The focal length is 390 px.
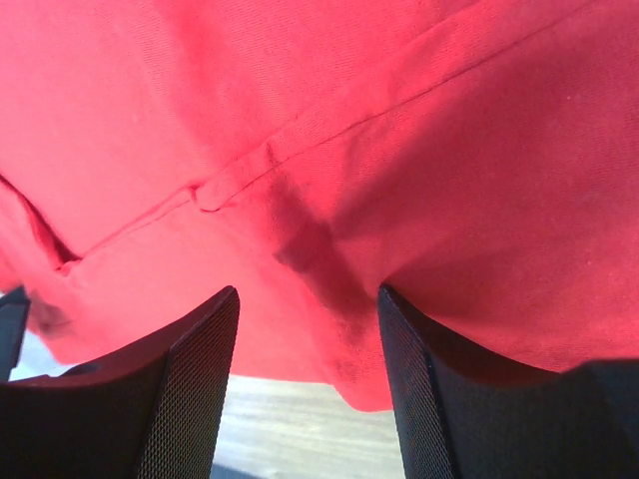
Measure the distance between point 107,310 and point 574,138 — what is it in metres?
0.30

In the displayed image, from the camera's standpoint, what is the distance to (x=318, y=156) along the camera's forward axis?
127mm

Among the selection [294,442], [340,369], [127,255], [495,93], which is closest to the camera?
[495,93]

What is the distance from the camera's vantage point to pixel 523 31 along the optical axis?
8.3 cm

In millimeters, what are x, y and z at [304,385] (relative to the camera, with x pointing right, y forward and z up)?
(-11, 227, -84)

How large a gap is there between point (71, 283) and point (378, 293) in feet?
0.81

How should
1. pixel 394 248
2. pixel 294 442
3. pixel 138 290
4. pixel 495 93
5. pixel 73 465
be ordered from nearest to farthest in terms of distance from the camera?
pixel 73 465
pixel 495 93
pixel 394 248
pixel 138 290
pixel 294 442

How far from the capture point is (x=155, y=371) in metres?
0.08

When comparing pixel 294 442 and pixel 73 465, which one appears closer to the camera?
pixel 73 465

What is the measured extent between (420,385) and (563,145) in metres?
0.07

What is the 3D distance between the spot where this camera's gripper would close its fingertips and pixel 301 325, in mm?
43

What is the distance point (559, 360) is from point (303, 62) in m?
0.12

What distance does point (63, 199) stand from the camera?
8.74 inches

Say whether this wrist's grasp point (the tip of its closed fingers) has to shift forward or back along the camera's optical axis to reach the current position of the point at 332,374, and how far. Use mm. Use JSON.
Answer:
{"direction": "forward", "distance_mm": 36}

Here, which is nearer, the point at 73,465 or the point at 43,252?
the point at 73,465

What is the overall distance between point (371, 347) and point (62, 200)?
0.19 meters

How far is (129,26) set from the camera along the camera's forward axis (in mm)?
130

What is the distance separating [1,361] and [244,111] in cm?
30.3

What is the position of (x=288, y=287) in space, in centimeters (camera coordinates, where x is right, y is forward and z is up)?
(-1.5, 17.1, -2.0)

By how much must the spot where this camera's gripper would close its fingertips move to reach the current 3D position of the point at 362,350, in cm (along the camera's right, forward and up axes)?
(2.4, 2.2, -2.8)

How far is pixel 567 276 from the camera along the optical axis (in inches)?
4.35

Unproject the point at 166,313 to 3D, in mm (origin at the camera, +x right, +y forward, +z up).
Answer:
(-100, 251, -46)

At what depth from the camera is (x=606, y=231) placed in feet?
0.32

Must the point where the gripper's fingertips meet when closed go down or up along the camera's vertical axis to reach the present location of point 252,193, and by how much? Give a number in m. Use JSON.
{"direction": "up", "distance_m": 0.038}

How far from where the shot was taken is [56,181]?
213 millimetres

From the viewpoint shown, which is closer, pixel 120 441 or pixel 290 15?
pixel 120 441

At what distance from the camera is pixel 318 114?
0.388 feet
